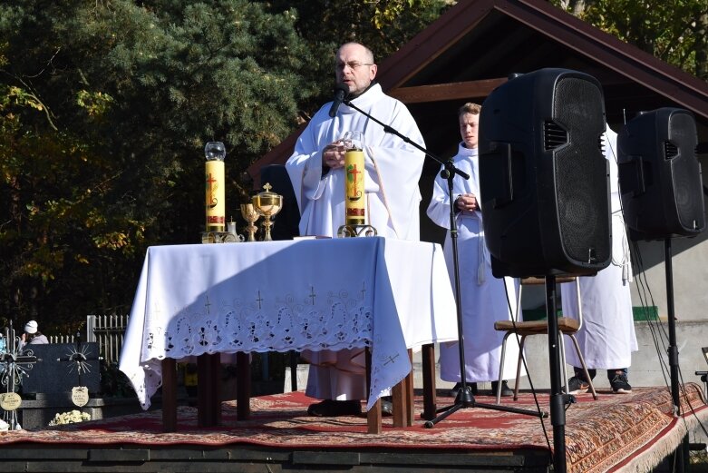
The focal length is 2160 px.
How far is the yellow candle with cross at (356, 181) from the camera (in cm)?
1123.4
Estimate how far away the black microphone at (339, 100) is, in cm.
1147.8
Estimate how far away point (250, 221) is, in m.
12.056
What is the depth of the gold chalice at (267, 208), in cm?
1168.6
